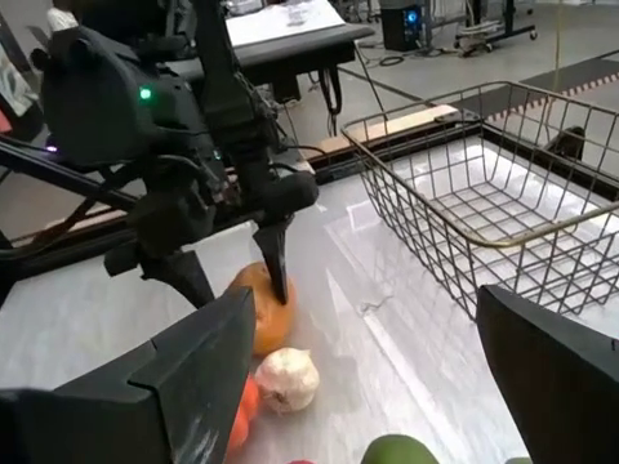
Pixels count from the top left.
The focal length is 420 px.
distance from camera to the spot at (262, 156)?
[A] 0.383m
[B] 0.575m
A
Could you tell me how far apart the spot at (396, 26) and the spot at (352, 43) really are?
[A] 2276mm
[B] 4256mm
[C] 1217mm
B
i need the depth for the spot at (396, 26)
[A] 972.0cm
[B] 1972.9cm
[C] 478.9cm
C
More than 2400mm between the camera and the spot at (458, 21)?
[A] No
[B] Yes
B
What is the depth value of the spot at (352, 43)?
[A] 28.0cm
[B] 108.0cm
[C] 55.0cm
B
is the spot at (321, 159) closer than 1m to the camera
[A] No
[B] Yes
B
